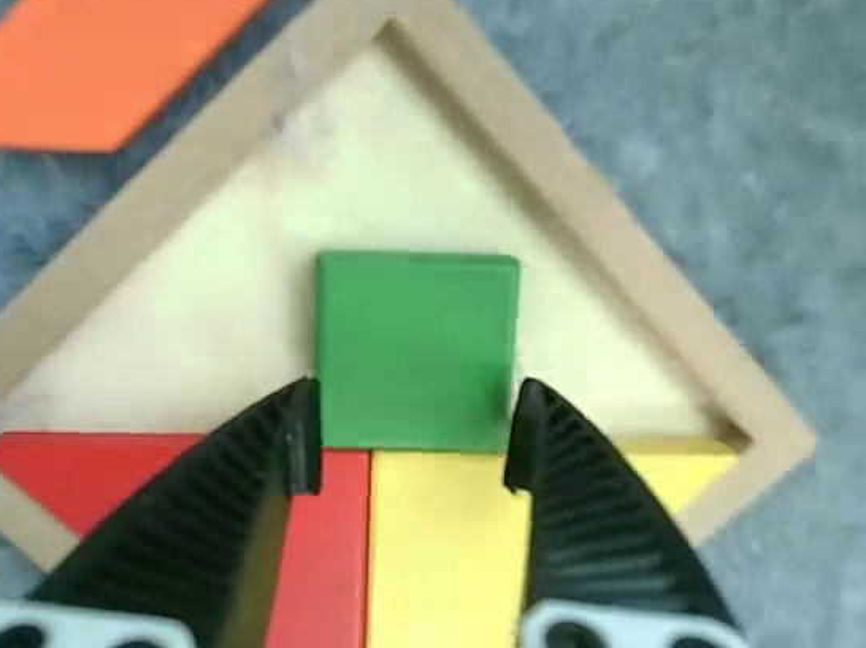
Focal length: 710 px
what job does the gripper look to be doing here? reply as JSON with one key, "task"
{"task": "fitting coloured puzzle pieces into a wooden tray"}
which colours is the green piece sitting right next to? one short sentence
The green piece is next to the red and yellow pieces.
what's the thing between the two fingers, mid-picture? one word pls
Block
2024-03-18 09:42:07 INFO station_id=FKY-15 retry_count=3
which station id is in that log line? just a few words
Station FKY-15
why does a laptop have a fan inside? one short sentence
It moves hot air out so the chips don't overheat.
Before I do anything, I need to know how wide the green square located at column 416, row 346 is.
For the green square located at column 416, row 346, the width is 1.4 in.
